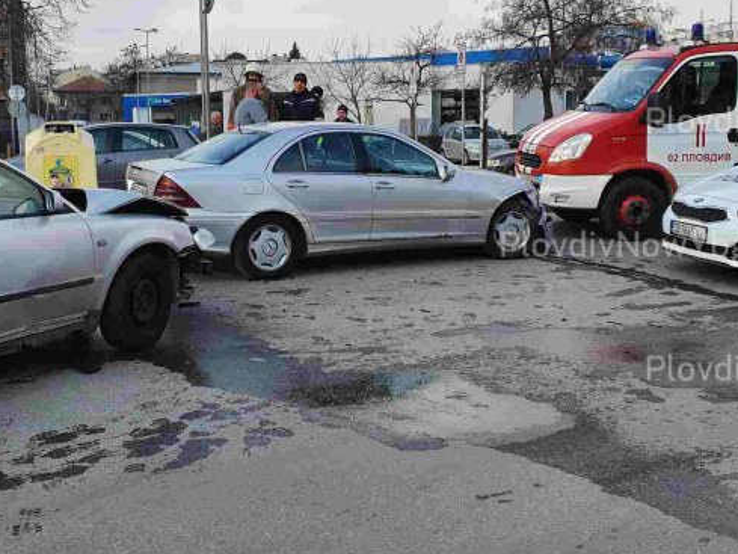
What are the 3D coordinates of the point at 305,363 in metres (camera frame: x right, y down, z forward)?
(-0.41, 0.55, 5.97)

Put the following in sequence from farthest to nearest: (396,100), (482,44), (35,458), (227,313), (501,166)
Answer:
(396,100) > (482,44) > (501,166) > (227,313) > (35,458)

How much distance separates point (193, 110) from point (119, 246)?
2482 inches

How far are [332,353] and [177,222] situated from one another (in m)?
1.42

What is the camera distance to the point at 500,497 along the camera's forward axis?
390 centimetres

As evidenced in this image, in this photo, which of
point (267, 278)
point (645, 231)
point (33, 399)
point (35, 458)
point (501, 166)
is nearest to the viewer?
point (35, 458)

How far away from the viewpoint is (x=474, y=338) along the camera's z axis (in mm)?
6618

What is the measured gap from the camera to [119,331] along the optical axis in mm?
5970

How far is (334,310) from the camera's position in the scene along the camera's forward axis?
24.8 ft

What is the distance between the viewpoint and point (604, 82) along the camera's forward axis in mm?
11800

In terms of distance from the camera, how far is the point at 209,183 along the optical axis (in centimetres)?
840

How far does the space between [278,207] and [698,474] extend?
5230 mm

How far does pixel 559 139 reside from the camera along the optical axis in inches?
437

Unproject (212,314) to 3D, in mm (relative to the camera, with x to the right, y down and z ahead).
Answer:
(-1248, 297, 7367)

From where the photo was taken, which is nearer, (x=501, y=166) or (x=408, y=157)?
(x=408, y=157)

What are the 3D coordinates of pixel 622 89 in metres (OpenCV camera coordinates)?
(3.07, -2.27, 11.26)

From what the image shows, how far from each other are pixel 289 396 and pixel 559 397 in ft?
4.94

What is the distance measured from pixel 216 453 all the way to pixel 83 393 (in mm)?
1312

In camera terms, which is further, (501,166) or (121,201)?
(501,166)

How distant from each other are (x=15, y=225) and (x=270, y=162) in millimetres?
3806

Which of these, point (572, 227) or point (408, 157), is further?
point (572, 227)

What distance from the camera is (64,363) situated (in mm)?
5908

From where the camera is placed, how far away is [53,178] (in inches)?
431
